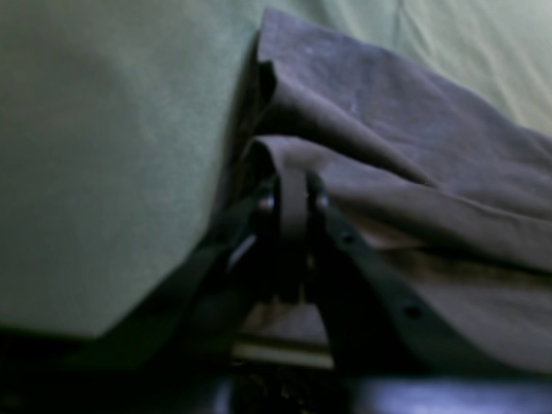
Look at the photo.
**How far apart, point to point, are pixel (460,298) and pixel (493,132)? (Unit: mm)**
119 millimetres

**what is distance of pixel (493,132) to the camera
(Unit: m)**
0.212 metres

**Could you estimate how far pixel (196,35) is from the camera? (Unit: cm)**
17.4 centimetres

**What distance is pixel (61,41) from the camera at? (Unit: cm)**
15.0 centimetres

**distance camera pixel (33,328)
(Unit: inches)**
4.8 inches

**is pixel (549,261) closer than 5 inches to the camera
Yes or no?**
no

